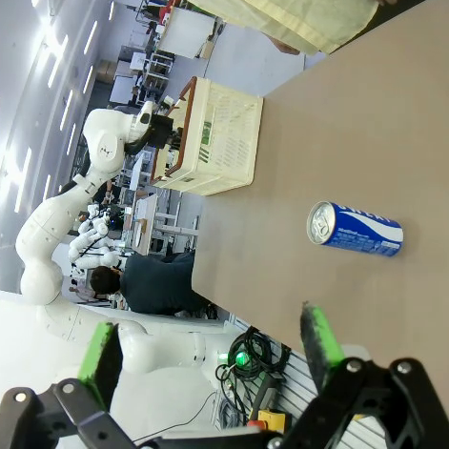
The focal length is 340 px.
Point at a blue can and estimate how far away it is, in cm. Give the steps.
Location: (356, 228)
Edges: (351, 250), (359, 210)
Size in the image = √((359 - 351)² + (250 - 210)²) = 41 px
True size ≈ 5.0 cm
Distance = focal length × true size / size in the image = 340 × 5.0 / 41 = 41.5 cm
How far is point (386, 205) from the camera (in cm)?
46.2
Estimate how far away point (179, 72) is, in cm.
523.5
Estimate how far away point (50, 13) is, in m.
3.273
